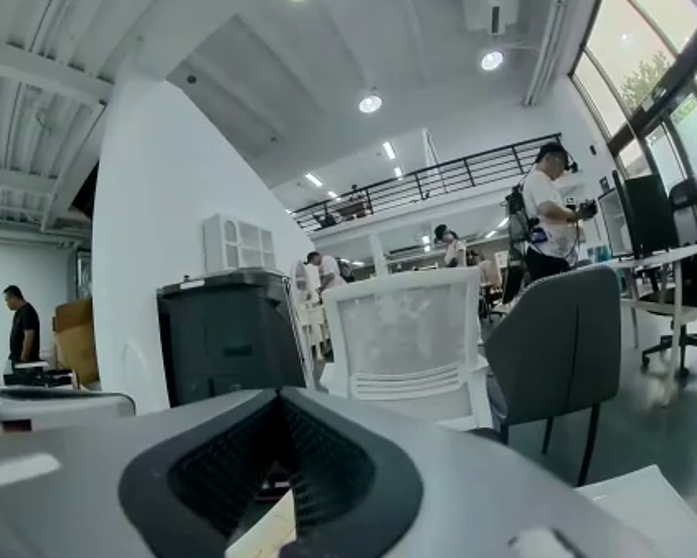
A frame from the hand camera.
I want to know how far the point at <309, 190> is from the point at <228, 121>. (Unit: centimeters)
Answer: approximately 272.2cm
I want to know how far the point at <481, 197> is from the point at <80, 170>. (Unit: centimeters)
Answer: approximately 606.6cm
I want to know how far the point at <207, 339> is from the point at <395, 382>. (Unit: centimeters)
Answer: approximately 73.3cm
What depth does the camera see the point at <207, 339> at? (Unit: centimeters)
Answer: approximately 89.6cm
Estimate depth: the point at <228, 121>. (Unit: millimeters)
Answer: approximately 4613mm
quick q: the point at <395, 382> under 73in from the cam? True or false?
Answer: true
